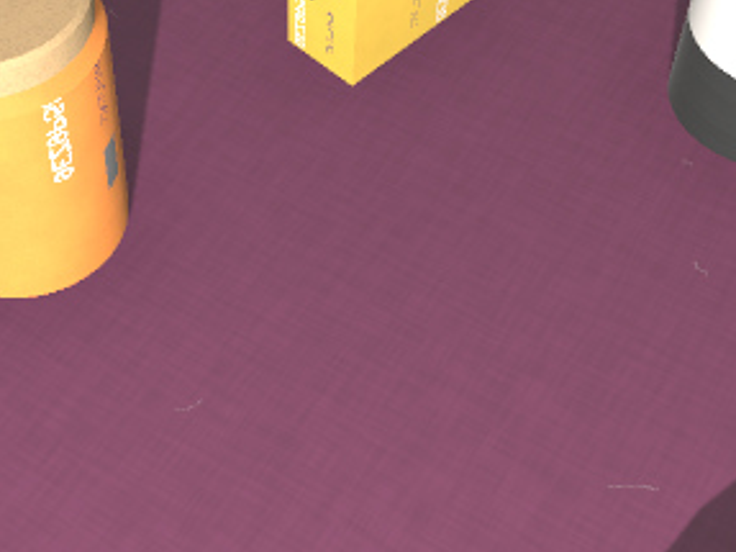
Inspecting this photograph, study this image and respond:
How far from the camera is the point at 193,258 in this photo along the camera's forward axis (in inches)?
22.40

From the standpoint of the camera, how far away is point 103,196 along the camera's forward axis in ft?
1.752

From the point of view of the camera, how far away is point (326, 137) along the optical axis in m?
0.608

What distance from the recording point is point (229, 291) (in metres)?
0.561
